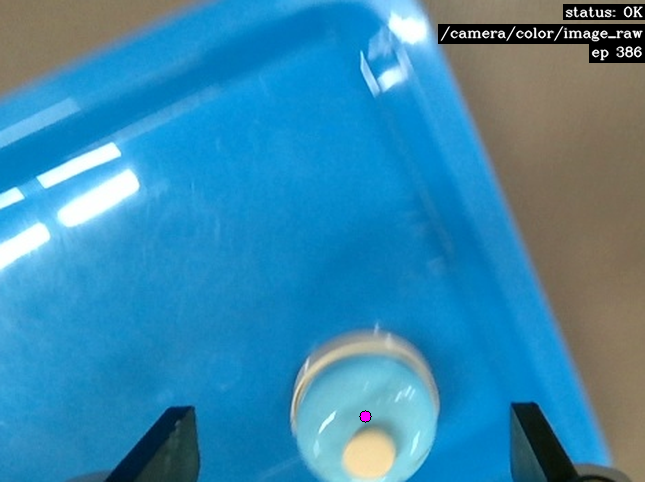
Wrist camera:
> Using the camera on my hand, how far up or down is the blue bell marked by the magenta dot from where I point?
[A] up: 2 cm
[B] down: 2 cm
[B] down: 2 cm
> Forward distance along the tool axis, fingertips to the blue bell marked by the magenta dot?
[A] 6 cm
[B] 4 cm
[B] 4 cm
